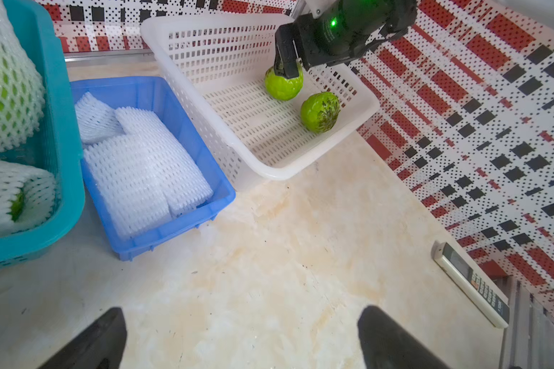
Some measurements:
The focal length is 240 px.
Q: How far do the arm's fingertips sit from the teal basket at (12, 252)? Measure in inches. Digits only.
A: 5.5
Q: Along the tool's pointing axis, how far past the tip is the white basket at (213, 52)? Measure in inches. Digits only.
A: 15.6
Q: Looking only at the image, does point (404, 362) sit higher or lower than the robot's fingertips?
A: lower
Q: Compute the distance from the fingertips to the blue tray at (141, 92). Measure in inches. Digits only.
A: 12.1
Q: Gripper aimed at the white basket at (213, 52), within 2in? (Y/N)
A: N
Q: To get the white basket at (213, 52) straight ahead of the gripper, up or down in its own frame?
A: up
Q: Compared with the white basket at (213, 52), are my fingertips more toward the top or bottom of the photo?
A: bottom
